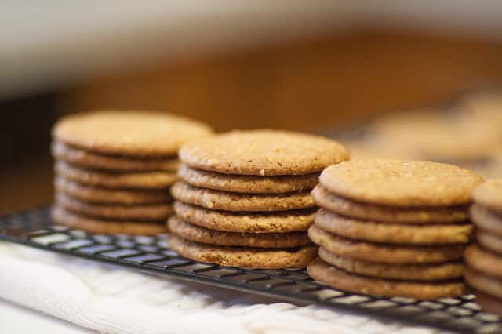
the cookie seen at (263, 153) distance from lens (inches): 18.2
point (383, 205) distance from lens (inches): 16.1
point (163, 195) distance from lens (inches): 20.1
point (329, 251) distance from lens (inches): 16.8
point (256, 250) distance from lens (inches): 18.0
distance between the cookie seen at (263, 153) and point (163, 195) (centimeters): 7.0
